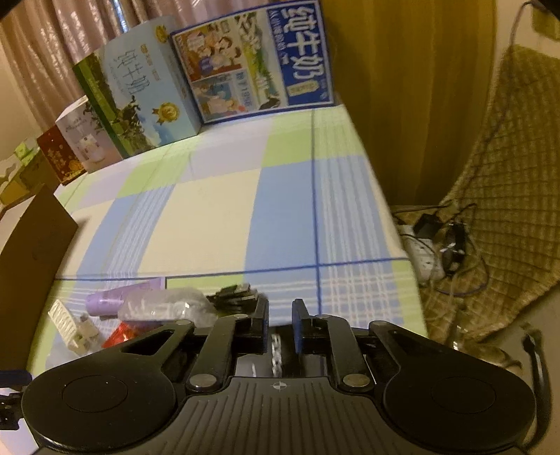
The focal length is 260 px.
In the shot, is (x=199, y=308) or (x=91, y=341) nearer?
(x=199, y=308)

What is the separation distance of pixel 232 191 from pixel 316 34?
0.31 m

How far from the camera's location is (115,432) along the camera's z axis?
0.03 metres

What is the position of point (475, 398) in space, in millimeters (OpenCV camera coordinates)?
(47, 37, 41)

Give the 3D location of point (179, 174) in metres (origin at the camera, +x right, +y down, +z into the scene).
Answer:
(-0.169, -0.112, 0.405)

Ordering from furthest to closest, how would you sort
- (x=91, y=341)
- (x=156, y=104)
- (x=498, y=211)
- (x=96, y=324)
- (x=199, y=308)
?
(x=498, y=211), (x=156, y=104), (x=96, y=324), (x=91, y=341), (x=199, y=308)

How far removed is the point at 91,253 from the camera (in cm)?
33.9

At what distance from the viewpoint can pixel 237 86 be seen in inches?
16.96

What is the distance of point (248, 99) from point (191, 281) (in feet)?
1.21

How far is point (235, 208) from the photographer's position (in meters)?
0.33

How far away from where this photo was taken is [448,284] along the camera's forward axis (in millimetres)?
514

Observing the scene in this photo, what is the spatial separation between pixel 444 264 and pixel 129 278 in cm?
60.5

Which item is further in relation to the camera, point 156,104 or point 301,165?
point 156,104

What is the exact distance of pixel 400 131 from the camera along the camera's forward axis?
1.934 feet

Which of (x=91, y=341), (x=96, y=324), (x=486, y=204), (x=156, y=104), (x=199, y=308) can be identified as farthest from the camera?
(x=486, y=204)

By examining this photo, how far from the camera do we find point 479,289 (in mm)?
485

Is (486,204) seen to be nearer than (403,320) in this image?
No

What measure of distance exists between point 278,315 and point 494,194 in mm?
604

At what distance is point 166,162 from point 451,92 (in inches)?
27.31

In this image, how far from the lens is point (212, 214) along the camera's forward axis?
0.33m

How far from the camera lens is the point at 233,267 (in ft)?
0.89

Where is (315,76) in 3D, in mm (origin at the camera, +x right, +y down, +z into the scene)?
(63, -299, 404)

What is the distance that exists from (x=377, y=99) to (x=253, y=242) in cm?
49.1
